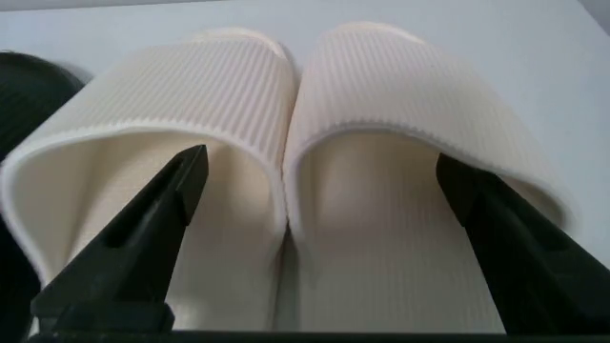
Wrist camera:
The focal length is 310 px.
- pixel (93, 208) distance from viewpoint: 5.4in.
